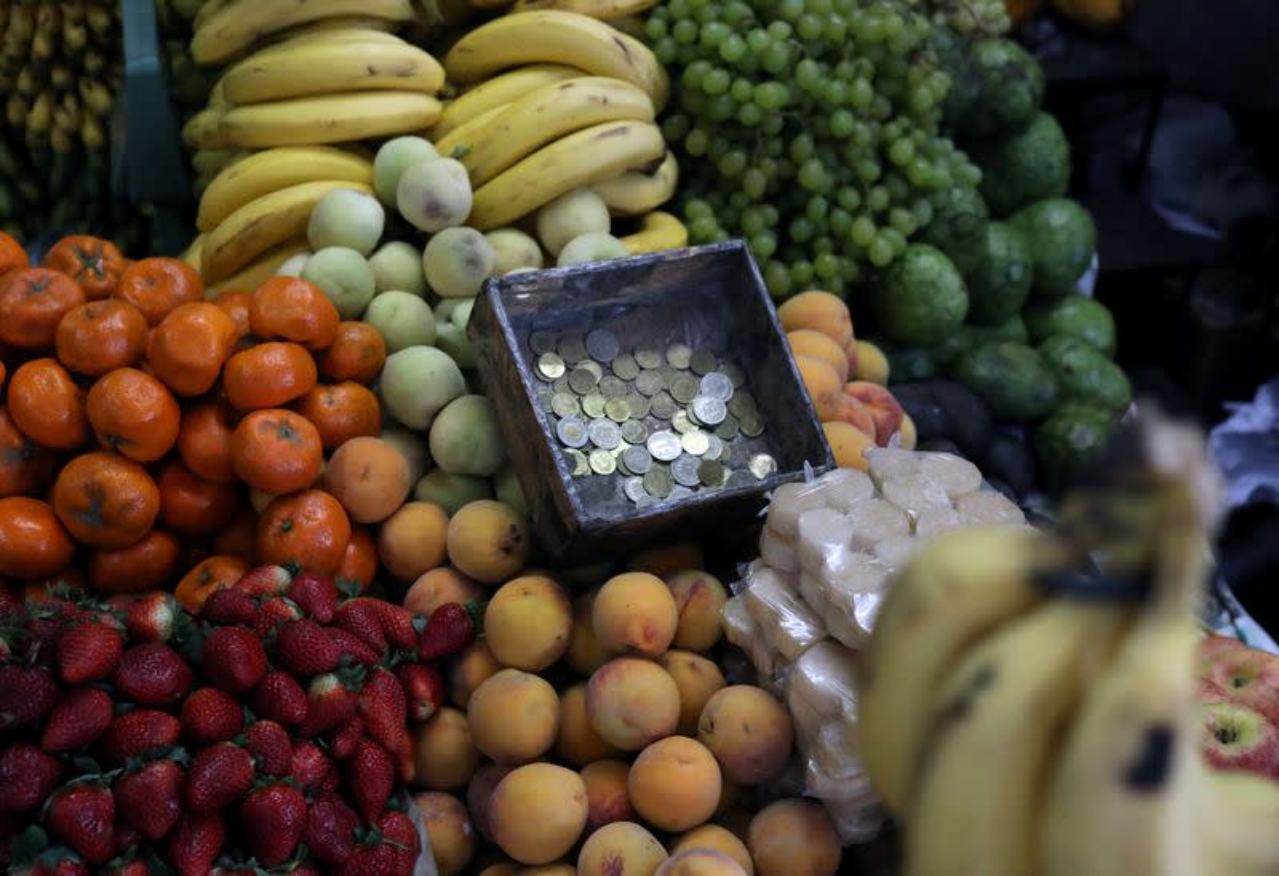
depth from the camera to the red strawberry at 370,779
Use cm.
95.1
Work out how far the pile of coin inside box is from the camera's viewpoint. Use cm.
114.8
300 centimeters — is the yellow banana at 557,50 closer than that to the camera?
yes
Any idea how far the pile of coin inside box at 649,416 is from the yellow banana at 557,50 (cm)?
34.8
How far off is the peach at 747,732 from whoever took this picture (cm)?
95.9
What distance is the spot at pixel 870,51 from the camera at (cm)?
135.4
